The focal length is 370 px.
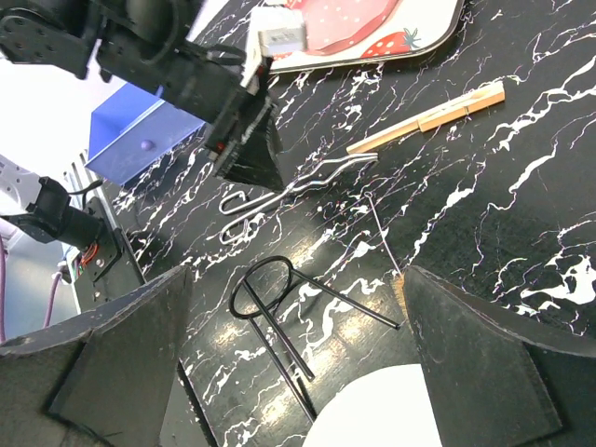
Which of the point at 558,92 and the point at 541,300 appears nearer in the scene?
the point at 541,300

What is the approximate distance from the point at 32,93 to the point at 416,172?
0.79m

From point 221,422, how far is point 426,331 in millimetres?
343

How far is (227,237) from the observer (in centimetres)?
49.8

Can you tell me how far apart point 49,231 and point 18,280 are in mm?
279

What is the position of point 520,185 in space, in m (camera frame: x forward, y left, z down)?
(0.336, -0.203, -0.039)

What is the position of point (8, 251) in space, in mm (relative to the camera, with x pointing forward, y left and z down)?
(834, 677, 57)

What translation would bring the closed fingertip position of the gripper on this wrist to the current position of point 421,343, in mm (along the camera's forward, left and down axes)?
(-21, -44, 21)

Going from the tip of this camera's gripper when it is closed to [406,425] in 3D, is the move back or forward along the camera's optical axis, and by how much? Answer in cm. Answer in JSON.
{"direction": "forward", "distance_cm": 13.2}

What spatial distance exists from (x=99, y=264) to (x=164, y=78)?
1.385 feet

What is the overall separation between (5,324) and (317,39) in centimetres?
78.0

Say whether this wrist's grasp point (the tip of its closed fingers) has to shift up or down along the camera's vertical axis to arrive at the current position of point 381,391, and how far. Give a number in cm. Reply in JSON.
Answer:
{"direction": "down", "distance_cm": 11.1}

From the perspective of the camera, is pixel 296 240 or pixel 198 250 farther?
pixel 198 250

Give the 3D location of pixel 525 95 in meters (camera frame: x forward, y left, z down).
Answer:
(0.371, -0.230, -0.136)

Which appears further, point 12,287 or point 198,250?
point 12,287

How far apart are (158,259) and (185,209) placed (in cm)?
8.7

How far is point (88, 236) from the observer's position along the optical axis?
24.82 inches

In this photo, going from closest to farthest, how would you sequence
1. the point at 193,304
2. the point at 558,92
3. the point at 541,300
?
the point at 541,300
the point at 558,92
the point at 193,304

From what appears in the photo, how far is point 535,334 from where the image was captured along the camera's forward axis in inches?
3.04

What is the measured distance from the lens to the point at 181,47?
30.4cm

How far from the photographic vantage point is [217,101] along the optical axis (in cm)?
33.8

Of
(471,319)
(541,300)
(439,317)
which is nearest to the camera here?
(471,319)

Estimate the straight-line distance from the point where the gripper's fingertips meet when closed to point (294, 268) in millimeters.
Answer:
276

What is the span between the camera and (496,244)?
0.33 metres

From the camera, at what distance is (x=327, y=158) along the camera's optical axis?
468mm

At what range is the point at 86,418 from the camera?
76 mm

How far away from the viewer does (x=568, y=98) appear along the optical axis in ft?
1.14
